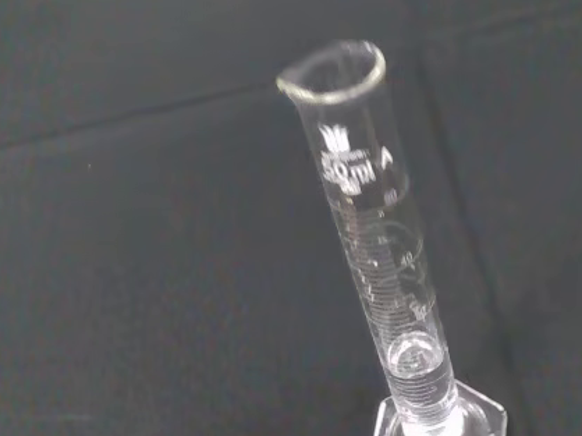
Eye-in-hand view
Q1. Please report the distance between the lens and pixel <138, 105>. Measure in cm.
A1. 62.6cm

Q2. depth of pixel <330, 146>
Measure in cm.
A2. 24.2cm

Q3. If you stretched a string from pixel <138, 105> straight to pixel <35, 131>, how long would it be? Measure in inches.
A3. 3.1in

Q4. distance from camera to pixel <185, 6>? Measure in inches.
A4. 28.2in

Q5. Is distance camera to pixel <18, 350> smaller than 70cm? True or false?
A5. true

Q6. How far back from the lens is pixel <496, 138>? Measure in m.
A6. 0.497m

